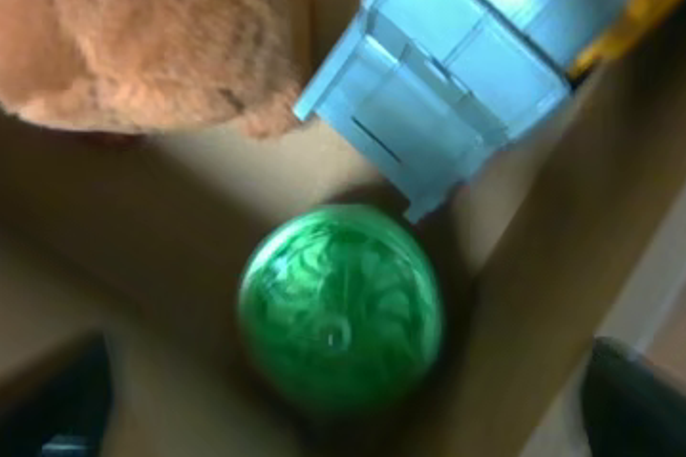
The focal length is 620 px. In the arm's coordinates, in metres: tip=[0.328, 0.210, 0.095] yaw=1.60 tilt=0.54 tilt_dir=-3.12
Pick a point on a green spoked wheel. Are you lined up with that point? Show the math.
Green spoked wheel: at (341, 322)
Going straight down, the gripper lands at: (341, 322)
Error right in the image ≈ 0.000 m
Error up in the image ≈ 0.000 m
Image right, in the arm's axes = (cos(yaw), sin(yaw)) = (cos(1.60), sin(1.60)) = (-0.029, 1.000)
Image up, in the arm's axes = (-sin(yaw), cos(yaw)) = (-1.000, -0.029)
Move = error right × image right + error up × image up = 0.000 × (-0.029, 1.000) + 0.000 × (-1.000, -0.029) = (0.000, 0.000) m
Target = tip + move = (0.328, 0.210) + (0.000, 0.000) = (0.328, 0.210) m
Length of the move = √(0.000² + 0.000²) = 0.000 m
Lined up (within 0.02 m)? 0.000 < 0.02, so yes
